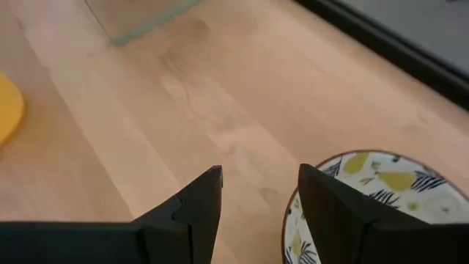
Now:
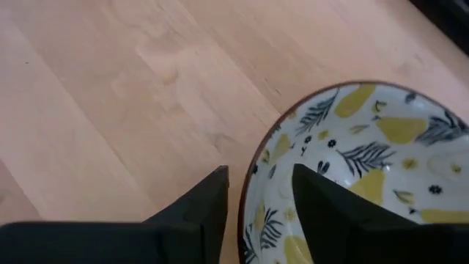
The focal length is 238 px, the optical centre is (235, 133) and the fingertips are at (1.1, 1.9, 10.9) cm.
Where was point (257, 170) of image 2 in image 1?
[291, 212]
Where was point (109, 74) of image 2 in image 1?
[190, 150]
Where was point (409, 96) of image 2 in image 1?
[396, 158]
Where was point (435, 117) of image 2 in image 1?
[418, 171]
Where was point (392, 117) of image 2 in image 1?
[388, 172]
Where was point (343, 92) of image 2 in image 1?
[345, 158]
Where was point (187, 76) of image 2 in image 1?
[241, 149]
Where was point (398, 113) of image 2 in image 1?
[391, 169]
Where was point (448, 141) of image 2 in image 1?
[433, 188]
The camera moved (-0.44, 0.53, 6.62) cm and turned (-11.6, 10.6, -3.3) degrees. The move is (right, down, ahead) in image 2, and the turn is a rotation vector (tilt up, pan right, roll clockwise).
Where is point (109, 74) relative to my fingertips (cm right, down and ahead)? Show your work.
In image 1: (190, 150)
Lens distortion: small
Corrected for the turn = (190, 150) rotated by (11.6, -10.6, 3.3) degrees = (142, 97)
Parallax in x = 142 - 109 = 33 px
Pixels from centre = 142 - 235 = -93 px
Depth = (focal length · move right - pixels from centre · move ahead) / parallax = (238 · (-0.44) - (-93) · 6.62) / 33 = (-104.72 - (-615.66)) / 33 = 510.94 / 33 = 15.5 cm
Right of the camera = (x - centre x) · depth / focal length = (109 - 235) · 15.5 / 238 = -8.2 cm
Down from the camera = (y - centre y) · depth / focal length = (74 - 133) · 15.5 / 238 = -3.8 cm
Offset = (right, down, depth) - fingertips = (-8.2, -3.8, 15.5) - (1.1, 1.9, 10.9) = (-9.3, -5.7, 4.6) cm
Between the fingers? no
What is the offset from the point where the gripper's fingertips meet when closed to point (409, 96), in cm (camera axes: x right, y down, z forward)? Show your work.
In image 1: (396, 158)
Lens distortion: small
Corrected for the turn = (396, 158) rotated by (11.6, -10.6, 3.3) degrees = (338, 117)
Parallax in x = 338 - 409 = -71 px
Pixels from centre = 338 - 235 = 103 px
Depth = (focal length · move right - pixels from centre · move ahead) / parallax = (238 · (-0.44) - 103 · 6.62) / (-71) = (-104.72 - 681.86) / (-71) = -786.58 / (-71) = 11.1 cm
Right of the camera = (x - centre x) · depth / focal length = (409 - 235) · 11.1 / 238 = 8.1 cm
Down from the camera = (y - centre y) · depth / focal length = (96 - 133) · 11.1 / 238 = -1.7 cm
Offset = (right, down, depth) - fingertips = (8.1, -1.7, 11.1) - (1.1, 1.9, 10.9) = (7.0, -3.6, 0.2) cm
Between the fingers? no
